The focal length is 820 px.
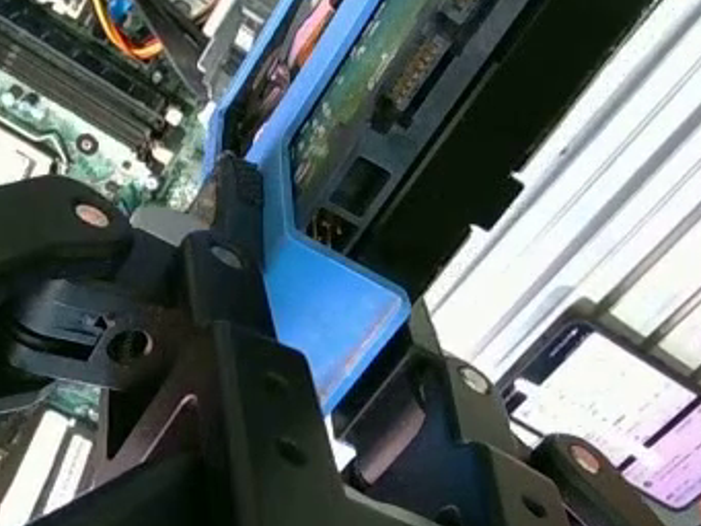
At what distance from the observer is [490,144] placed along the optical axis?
12.9cm

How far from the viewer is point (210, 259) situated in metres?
0.114

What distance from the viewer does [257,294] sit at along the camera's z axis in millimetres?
113

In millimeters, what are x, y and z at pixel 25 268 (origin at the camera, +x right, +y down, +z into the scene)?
(-39, 1, 93)

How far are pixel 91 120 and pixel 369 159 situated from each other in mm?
305

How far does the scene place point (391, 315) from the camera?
13.3cm

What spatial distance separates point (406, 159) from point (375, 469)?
0.049 m

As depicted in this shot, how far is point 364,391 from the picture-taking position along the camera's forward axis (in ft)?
0.456

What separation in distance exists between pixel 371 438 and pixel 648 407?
41.8cm

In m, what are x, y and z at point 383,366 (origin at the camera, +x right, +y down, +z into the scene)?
(0.005, 0.017, 0.138)

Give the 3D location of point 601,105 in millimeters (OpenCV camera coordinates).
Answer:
(126, -80, 438)

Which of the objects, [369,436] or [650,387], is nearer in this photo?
[369,436]

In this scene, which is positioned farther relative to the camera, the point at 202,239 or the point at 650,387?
the point at 650,387

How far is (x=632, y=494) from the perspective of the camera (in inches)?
4.84

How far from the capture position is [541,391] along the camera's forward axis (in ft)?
1.632

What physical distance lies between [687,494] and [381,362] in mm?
472

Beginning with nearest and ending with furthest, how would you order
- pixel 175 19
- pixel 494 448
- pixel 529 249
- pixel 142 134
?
pixel 494 448 < pixel 175 19 < pixel 142 134 < pixel 529 249

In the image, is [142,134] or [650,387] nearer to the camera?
[142,134]

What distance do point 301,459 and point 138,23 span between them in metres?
0.317

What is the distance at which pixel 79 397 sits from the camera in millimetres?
484

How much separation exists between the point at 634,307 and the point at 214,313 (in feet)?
1.405

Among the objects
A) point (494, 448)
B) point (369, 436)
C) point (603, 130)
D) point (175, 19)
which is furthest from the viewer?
point (603, 130)

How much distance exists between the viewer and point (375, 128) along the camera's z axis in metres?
0.131
